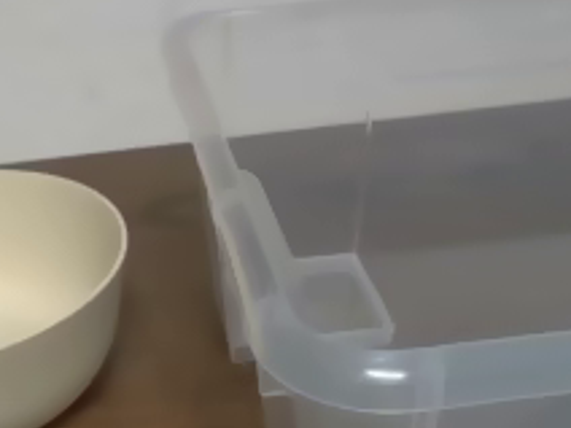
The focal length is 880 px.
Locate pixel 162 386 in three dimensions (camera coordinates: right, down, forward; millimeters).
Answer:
(-53, 75, 373)

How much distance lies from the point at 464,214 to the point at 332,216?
67mm

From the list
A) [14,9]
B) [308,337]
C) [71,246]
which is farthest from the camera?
[14,9]

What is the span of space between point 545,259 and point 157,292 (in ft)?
0.633

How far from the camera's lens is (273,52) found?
15.58 inches

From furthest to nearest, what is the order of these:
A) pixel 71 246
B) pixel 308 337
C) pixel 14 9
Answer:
1. pixel 14 9
2. pixel 71 246
3. pixel 308 337

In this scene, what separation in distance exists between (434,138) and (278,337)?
26.6cm

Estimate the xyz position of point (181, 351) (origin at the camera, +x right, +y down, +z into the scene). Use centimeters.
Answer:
(-4.8, 6.3, 39.5)

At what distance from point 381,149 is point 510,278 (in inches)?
3.54

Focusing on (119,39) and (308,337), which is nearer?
(308,337)

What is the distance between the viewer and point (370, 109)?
1.380 ft

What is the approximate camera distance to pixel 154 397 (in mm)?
365

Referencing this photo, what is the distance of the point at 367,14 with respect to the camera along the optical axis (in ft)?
1.324

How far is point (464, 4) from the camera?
41.1 cm

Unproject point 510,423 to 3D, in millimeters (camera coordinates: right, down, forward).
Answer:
(46, 45, 193)

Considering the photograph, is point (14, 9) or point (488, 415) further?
point (14, 9)

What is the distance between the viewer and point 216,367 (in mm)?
386

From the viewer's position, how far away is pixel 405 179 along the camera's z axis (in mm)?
444

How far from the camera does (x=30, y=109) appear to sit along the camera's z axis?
0.571 metres

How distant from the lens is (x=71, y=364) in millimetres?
324

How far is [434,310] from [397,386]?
249 millimetres

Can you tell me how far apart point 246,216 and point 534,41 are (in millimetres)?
248
